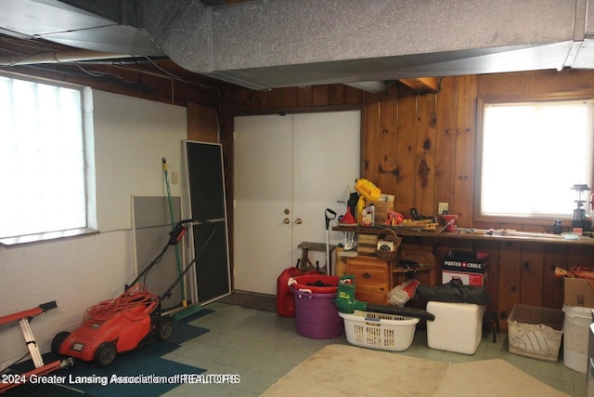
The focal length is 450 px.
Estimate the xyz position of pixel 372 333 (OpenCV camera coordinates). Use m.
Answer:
(0.60, 1.06, 3.58)

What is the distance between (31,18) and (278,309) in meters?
3.27

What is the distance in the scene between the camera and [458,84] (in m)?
3.97

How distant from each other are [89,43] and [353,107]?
2818 mm

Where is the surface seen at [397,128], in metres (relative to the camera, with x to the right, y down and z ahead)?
(0.95, -0.66, 4.27)

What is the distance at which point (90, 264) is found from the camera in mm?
3758

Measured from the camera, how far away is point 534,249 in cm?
379

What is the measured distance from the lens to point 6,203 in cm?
324

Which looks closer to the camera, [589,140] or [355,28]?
[355,28]

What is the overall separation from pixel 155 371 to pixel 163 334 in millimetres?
512

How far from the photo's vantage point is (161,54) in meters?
2.32

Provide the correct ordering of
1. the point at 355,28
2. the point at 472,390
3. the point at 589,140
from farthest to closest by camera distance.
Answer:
1. the point at 589,140
2. the point at 472,390
3. the point at 355,28

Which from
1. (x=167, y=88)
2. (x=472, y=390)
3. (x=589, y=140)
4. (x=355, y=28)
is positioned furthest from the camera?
(x=167, y=88)

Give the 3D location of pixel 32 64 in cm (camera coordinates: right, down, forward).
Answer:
(-190, -96, 324)

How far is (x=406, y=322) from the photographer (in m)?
3.48

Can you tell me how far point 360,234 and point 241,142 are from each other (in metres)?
1.92

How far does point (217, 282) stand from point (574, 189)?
3505mm

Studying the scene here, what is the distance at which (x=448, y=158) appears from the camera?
4059 millimetres

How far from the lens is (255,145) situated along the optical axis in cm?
508

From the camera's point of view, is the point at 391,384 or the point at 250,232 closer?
the point at 391,384

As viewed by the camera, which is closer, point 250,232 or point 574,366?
point 574,366

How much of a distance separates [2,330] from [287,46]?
2.80 m

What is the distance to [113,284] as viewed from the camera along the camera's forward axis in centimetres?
397
